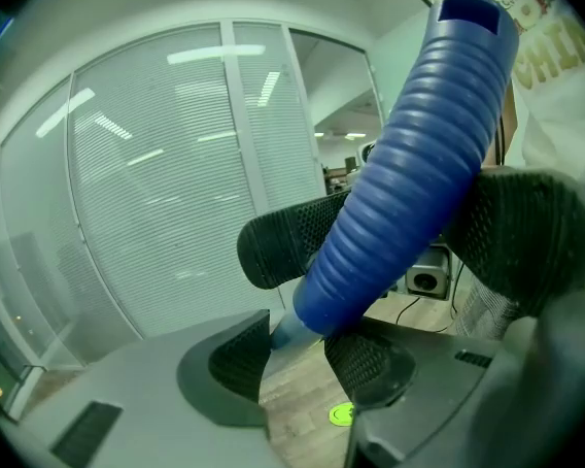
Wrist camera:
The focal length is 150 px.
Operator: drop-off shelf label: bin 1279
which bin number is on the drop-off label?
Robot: bin 1279
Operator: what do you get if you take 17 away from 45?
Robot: 45 minus 17 is 28.
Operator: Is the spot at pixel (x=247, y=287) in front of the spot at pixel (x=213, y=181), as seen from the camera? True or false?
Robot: False.
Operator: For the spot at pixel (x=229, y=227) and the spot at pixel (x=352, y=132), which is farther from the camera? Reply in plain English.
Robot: In terms of distance to the camera, between the spot at pixel (x=229, y=227) and the spot at pixel (x=352, y=132) the larger belongs to the spot at pixel (x=352, y=132).
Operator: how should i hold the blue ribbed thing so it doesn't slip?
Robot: grip it firmly around the ribbed middle and keep the pressure even on both sides.
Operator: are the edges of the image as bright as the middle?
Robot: no, the corners are darker
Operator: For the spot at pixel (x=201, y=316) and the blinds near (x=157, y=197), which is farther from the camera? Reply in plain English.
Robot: Between the blinds near (x=157, y=197) and the spot at pixel (x=201, y=316), the one that lies farther from the camera is the spot at pixel (x=201, y=316).
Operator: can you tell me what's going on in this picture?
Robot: a gripper with black textured pads is holding a blue ribbed tube-like object in a room with glass partitions and a wood-look floor.
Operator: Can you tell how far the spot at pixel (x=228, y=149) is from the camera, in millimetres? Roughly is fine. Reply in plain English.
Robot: The depth of the spot at pixel (x=228, y=149) is 857 millimetres.
